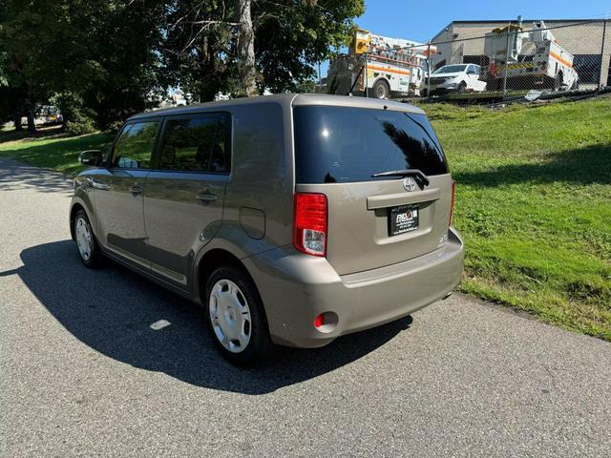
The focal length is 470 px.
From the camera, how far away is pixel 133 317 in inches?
163

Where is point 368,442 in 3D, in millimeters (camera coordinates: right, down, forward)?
(339, 1155, 2543)

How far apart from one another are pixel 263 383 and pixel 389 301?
1.00 metres

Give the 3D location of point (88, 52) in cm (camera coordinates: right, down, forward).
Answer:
(-718, -583, 1554)

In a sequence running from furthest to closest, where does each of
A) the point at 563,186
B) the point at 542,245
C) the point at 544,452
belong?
the point at 563,186 > the point at 542,245 > the point at 544,452

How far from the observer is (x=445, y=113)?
1628cm

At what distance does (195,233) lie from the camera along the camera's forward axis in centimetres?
356

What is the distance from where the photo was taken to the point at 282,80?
797 inches

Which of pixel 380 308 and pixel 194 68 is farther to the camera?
pixel 194 68

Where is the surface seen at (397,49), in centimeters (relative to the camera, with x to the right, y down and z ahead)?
(362, -708, 1847)

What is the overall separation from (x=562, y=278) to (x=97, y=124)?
21.0 meters

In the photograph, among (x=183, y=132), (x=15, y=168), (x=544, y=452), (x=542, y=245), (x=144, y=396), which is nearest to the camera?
(x=544, y=452)

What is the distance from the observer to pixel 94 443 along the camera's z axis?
8.38ft

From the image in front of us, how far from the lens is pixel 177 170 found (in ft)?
12.6

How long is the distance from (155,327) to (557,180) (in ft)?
21.8

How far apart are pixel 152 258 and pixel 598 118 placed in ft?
37.3

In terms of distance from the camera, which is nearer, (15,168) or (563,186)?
(563,186)

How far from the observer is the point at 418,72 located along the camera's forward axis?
22.0 metres

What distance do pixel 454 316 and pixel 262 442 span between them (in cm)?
224

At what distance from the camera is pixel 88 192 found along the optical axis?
532cm

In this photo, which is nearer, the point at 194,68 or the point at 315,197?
the point at 315,197

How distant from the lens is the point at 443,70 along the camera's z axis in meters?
22.5

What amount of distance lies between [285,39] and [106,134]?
1057cm
